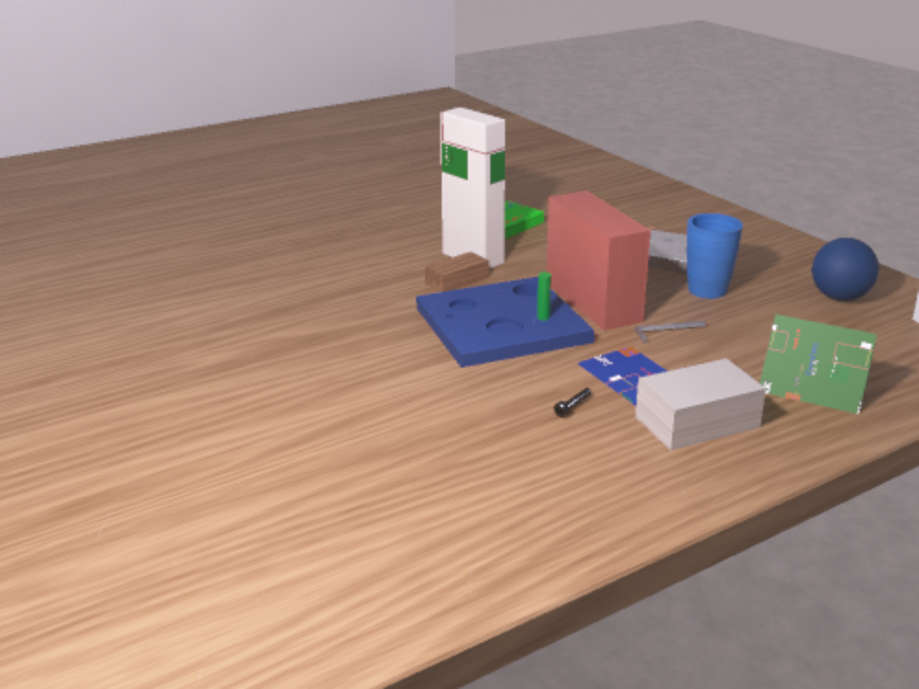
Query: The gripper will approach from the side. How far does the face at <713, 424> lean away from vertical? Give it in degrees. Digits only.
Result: 0
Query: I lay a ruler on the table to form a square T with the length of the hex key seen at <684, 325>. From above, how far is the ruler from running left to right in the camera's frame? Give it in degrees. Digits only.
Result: 81
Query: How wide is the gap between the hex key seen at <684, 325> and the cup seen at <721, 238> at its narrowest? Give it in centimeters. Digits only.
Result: 5.4
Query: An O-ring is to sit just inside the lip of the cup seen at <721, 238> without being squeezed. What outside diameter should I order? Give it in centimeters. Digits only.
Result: 4.0
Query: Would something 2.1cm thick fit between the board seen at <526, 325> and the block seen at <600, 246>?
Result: no
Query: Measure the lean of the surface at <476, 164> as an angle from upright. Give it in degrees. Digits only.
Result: 0
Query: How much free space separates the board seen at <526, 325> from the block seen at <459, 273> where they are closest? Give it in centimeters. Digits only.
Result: 2.2
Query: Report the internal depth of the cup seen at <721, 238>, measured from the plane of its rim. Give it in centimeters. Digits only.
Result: 6.0
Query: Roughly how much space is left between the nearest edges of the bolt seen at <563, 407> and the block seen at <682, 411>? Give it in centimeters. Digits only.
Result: 3.9
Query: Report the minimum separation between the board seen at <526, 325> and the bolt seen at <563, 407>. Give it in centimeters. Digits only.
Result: 7.5
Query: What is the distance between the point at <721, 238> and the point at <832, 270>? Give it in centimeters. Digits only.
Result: 10.1
